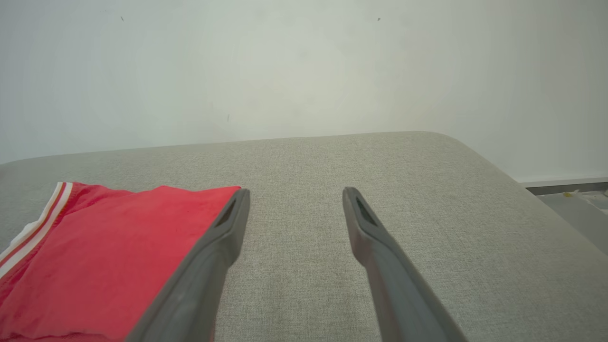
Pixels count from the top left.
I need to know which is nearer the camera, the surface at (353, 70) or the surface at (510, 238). surface at (510, 238)
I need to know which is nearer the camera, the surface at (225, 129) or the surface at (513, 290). surface at (513, 290)
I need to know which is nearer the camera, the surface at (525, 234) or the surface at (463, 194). surface at (525, 234)
